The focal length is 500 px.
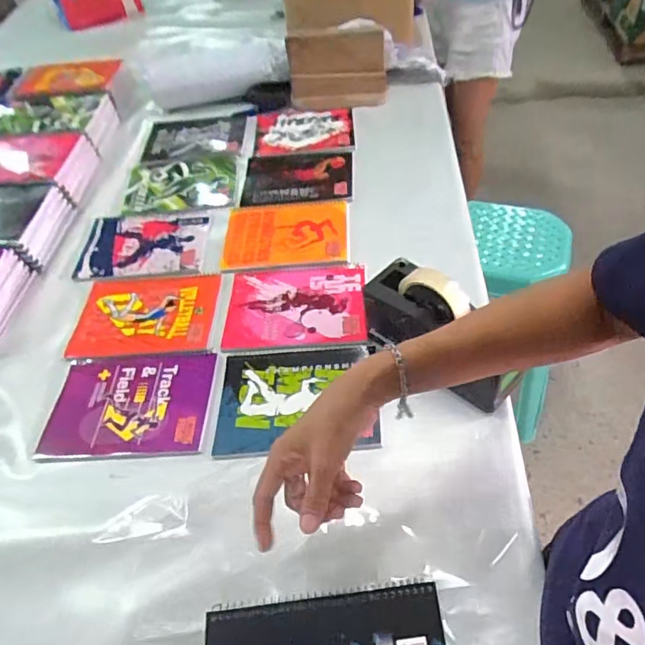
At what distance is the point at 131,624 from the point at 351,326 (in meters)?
0.411

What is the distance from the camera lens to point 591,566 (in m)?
0.286

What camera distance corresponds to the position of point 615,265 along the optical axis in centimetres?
35.7

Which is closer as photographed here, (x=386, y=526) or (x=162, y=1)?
(x=386, y=526)

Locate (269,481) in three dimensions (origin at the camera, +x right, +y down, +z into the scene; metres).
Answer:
(-0.042, 0.130, 0.402)

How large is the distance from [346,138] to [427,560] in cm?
75.7

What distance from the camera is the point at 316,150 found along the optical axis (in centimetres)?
95.0

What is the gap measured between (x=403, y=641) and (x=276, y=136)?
88.2 centimetres

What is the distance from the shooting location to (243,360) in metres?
0.661

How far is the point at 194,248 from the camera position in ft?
2.668

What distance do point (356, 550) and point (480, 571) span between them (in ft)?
0.403

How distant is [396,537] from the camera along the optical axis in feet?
1.588

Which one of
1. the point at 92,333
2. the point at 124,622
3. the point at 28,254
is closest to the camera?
the point at 124,622

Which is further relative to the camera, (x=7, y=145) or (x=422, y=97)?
(x=422, y=97)

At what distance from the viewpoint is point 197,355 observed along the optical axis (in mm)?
681

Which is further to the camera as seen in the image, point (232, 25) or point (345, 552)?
point (232, 25)

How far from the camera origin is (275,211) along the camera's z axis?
85.4 cm

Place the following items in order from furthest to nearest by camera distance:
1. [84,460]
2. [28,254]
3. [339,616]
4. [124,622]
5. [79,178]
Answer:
[79,178], [28,254], [84,460], [124,622], [339,616]

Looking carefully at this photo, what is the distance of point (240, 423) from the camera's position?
59.6 centimetres

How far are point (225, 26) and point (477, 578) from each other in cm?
136.4

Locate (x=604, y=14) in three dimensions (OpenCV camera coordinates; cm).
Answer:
(123.8, -133.2, 224.5)

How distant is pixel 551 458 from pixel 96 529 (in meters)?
1.155

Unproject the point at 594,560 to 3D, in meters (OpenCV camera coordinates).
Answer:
(0.171, 0.150, 0.286)
